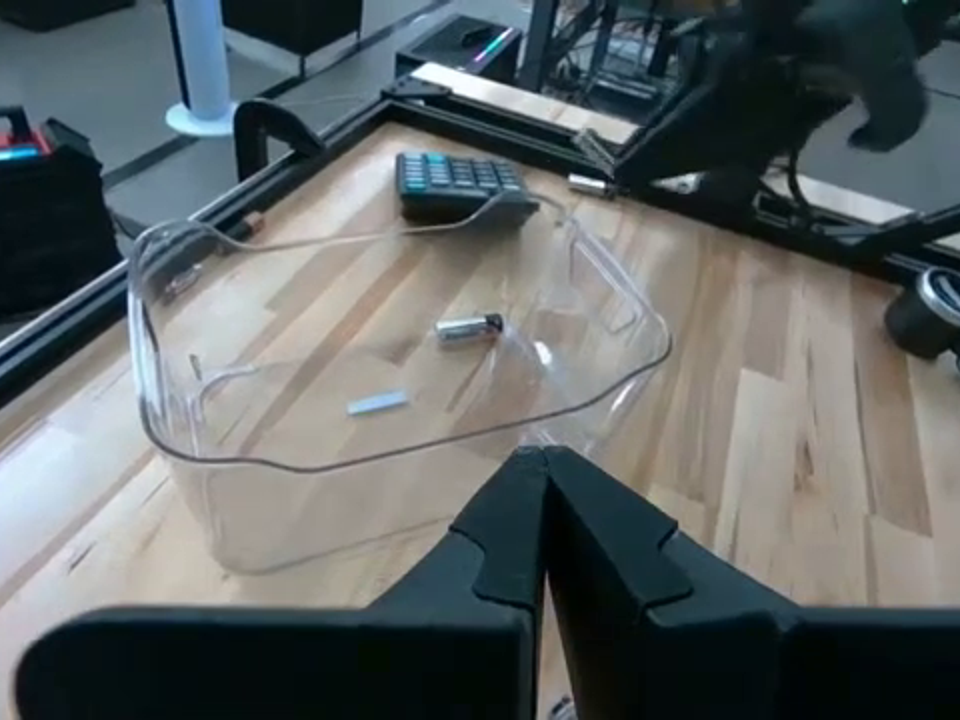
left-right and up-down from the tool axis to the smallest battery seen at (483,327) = 17 millimetres to the left; 83 millimetres down
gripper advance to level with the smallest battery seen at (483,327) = 373 millimetres
